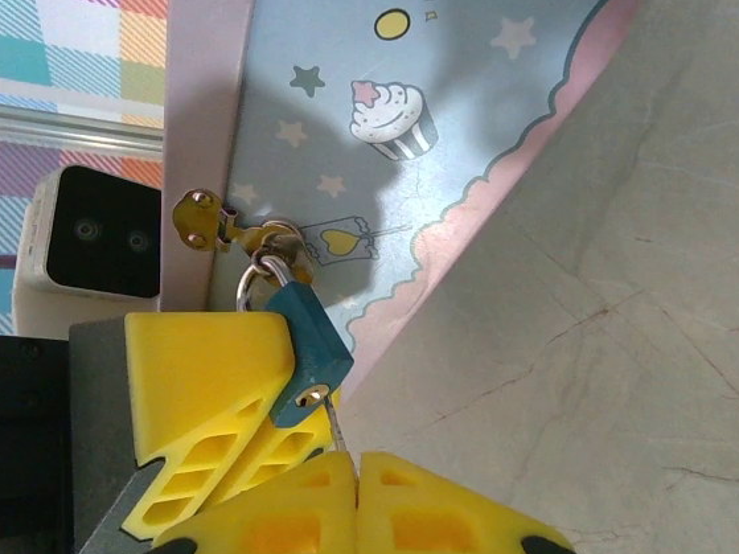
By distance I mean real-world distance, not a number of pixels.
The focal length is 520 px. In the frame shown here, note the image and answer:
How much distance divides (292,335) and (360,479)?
0.045m

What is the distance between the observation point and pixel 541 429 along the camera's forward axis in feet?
0.574

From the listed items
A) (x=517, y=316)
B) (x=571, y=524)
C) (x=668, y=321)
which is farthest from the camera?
(x=517, y=316)

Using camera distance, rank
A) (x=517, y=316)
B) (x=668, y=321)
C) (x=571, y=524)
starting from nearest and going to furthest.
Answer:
(x=668, y=321) → (x=571, y=524) → (x=517, y=316)

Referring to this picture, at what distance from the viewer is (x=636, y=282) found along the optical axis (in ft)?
0.480

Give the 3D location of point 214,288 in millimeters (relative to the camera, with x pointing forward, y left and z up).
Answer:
(144, 43, -3)

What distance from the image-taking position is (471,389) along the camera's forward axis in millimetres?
212

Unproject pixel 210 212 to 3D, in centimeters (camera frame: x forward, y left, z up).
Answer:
(12.9, 4.0, 1.6)

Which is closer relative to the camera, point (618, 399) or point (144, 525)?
point (144, 525)

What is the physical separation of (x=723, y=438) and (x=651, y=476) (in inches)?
0.92

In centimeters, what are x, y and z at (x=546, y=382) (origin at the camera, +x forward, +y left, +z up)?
(17.5, -5.9, -3.5)

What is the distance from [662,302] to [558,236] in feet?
0.142

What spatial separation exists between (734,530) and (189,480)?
0.407ft

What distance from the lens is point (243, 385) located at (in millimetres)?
107

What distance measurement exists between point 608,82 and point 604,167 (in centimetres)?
2.6

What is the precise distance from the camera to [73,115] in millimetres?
770

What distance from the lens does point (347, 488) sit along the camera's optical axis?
7.6 cm

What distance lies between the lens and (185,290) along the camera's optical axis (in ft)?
0.469

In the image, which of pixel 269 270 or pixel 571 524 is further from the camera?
pixel 571 524

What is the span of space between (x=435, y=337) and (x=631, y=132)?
12.0 cm

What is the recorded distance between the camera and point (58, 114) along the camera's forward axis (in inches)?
30.02

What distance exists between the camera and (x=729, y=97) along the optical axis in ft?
0.417

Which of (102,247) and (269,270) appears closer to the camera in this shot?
(269,270)
